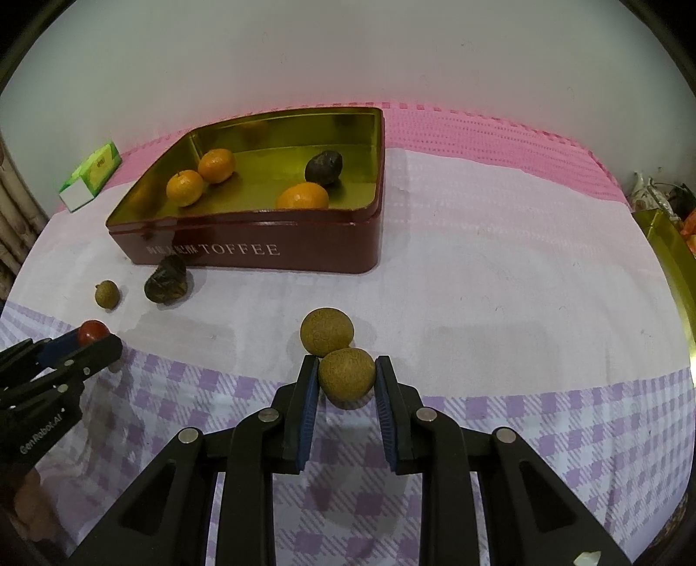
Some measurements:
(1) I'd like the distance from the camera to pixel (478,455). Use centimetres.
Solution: About 6.3 centimetres
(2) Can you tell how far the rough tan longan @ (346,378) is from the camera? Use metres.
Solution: About 0.107 metres
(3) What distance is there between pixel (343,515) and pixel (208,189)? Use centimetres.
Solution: About 30.3 centimetres
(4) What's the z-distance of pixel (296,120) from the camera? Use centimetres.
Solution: About 24.2 centimetres
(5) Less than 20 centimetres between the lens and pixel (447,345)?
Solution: Yes
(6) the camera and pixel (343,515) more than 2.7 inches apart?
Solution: Yes
